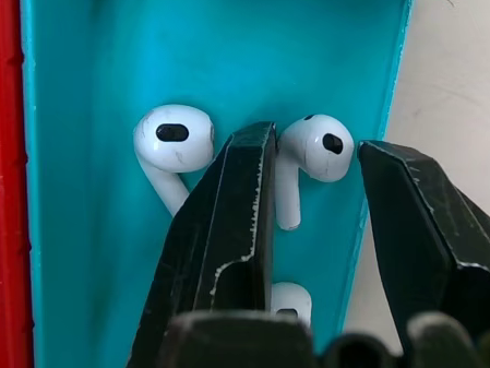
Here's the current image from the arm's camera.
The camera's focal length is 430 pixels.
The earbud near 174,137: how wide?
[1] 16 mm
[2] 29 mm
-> 1
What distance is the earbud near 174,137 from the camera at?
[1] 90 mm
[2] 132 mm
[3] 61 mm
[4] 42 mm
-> 1
